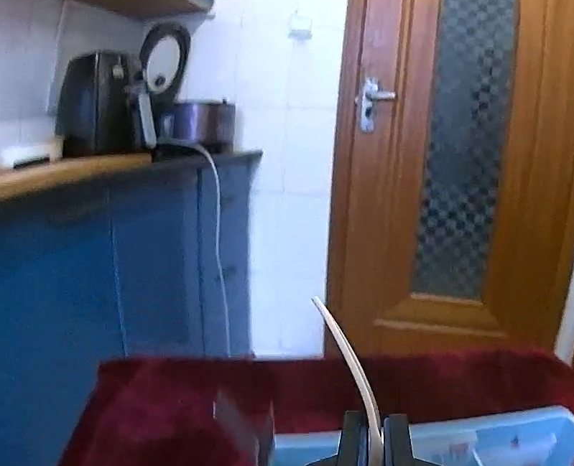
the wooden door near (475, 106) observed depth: 1.30 metres
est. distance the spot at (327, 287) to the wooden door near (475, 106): 0.80 metres
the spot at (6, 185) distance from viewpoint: 0.56 metres
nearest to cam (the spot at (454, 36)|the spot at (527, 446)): the spot at (527, 446)
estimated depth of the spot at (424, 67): 1.32 metres
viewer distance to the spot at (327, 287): 1.55 metres
